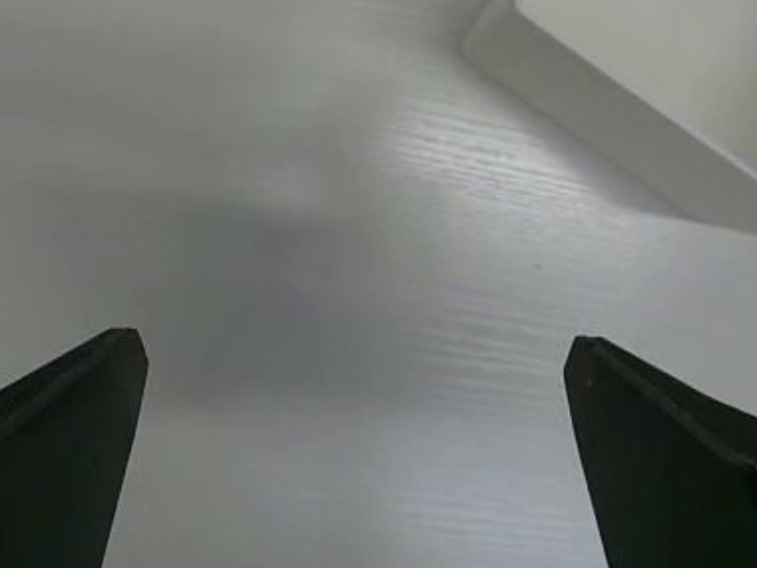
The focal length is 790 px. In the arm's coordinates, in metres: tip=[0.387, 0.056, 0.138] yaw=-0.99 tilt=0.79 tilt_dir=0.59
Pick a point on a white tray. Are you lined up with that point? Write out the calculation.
White tray: pixel (744, 4)
Spot straight below the gripper: (353, 269)
Error right in the picture ≈ 0.147 m
Error up in the picture ≈ 0.100 m
Picture right, in the arm's axes = (cos(yaw), sin(yaw)) = (cos(-0.99), sin(-0.99)) = (0.549, -0.836)
Picture up, in the arm's axes = (-sin(yaw), cos(yaw)) = (0.836, 0.549)
Move = error right × picture right + error up × picture up = 0.147 × (0.549, -0.836) + 0.100 × (0.836, 0.549) = (0.164, -0.068) m
New position = tip + move = (0.387, 0.056) + (0.164, -0.068) = (0.551, -0.012) m
Distance to move = √(0.164² + (-0.068)²) = 0.178 m
Lined up (within 0.02 m)? 0.178 ≥ 0.02, so no
